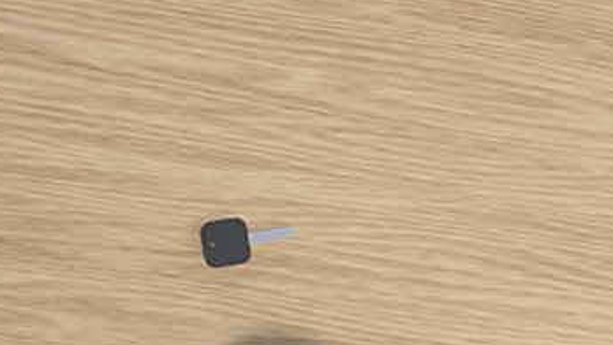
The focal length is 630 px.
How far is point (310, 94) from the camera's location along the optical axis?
13.92 inches

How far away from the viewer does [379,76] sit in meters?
0.35

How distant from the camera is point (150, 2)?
1.136 feet

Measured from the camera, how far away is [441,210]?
363mm

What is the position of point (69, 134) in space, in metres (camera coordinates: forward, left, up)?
(0.355, 0.133, 0.021)

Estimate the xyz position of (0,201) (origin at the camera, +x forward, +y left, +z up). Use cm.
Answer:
(35.9, 17.3, -1.6)

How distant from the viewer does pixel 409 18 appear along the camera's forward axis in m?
0.35

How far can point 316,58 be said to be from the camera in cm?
35.1

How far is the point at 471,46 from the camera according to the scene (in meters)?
0.35

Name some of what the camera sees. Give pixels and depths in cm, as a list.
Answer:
- key (235, 242): 36.0 cm

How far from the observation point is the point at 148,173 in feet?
1.17
